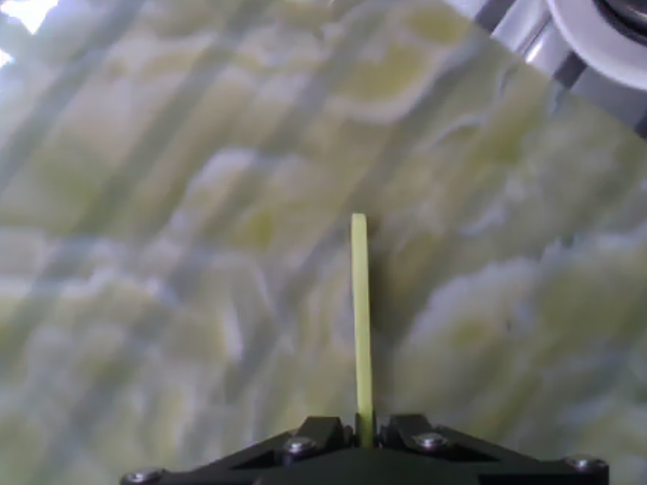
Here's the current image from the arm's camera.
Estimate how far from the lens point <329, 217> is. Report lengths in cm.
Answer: 27.2 centimetres
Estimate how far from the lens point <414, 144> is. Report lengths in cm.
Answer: 26.9 centimetres
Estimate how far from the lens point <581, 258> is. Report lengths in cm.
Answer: 26.7 centimetres
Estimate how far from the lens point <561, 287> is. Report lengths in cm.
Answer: 26.8 centimetres
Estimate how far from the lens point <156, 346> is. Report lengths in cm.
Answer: 27.8 centimetres
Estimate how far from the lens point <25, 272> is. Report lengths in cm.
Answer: 28.1 centimetres
